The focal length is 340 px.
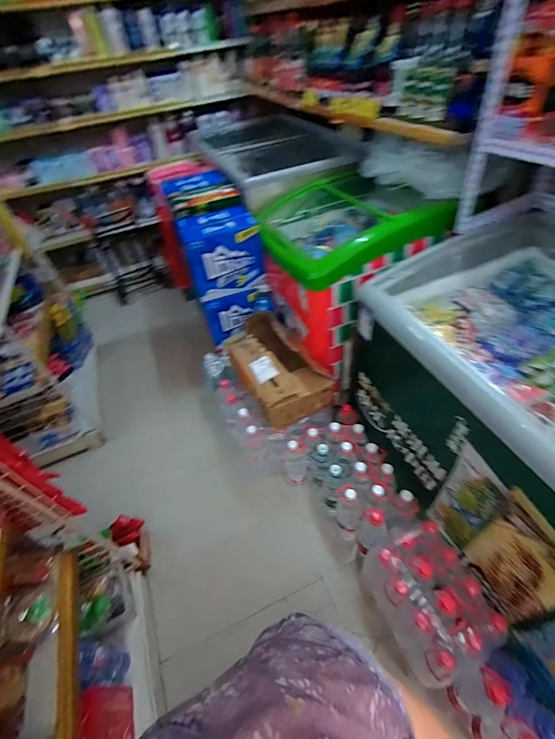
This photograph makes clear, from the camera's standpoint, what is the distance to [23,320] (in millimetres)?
1657

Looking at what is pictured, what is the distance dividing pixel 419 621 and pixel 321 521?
22.51 inches

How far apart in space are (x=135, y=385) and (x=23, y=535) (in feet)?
3.940

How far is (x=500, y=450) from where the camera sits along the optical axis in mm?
733

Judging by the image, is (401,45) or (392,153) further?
(392,153)

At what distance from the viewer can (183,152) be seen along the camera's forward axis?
2300 mm

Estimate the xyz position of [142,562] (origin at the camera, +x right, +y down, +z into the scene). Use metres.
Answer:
(-0.487, 0.697, 1.221)

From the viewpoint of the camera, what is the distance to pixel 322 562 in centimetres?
143.7

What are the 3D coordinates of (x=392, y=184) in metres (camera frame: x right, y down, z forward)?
(0.449, -0.720, 1.319)

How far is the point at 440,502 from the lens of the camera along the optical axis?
1005 mm

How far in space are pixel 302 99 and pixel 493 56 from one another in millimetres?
929

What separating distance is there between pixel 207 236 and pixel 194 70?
54.41 inches

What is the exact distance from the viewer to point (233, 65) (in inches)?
81.70

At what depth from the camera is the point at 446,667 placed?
0.818 metres

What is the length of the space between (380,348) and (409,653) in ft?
3.056

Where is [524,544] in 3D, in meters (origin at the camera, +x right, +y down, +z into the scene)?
(0.540, 0.384, 0.741)

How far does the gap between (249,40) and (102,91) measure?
913mm

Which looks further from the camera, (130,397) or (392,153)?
(130,397)

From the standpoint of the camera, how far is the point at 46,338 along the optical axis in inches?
69.74

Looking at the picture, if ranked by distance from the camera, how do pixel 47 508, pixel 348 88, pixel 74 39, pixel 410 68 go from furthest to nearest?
pixel 74 39
pixel 348 88
pixel 410 68
pixel 47 508

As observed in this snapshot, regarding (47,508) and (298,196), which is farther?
(298,196)

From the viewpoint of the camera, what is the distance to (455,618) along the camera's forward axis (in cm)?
88.8

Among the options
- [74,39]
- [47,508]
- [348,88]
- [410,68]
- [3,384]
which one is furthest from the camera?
[74,39]
